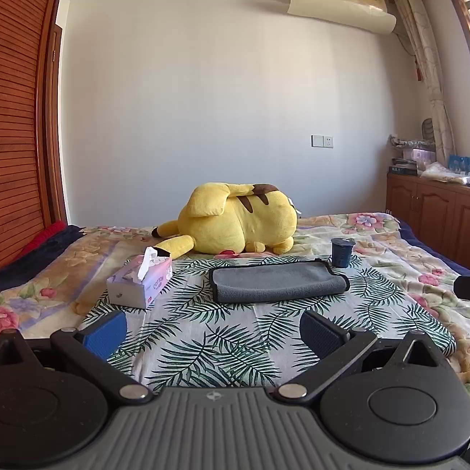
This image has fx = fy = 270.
In the image, which direction should the dark blue cup be nudged to increase its distance from the yellow plush toy, right or left?

right

If the image were rotated 180 degrees, which side would the dark blue cup be on, right or left?

left

Suppose the arm on whichever side of the frame is closer handles the tissue box at (x=140, y=282). Is that the right-side arm?

no

